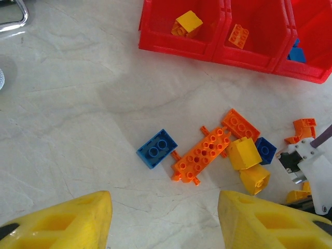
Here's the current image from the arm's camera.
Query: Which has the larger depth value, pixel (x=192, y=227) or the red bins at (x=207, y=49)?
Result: Ranking pixel (x=192, y=227) and the red bins at (x=207, y=49) by depth, the farther comes out as the red bins at (x=207, y=49).
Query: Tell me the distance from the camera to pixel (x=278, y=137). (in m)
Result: From the look of it, pixel (x=278, y=137) is 0.363 metres from the camera.
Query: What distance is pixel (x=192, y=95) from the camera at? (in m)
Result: The depth of pixel (x=192, y=95) is 0.341 metres.
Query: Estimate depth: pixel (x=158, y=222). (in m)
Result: The photo places pixel (x=158, y=222) at a depth of 0.271 metres.
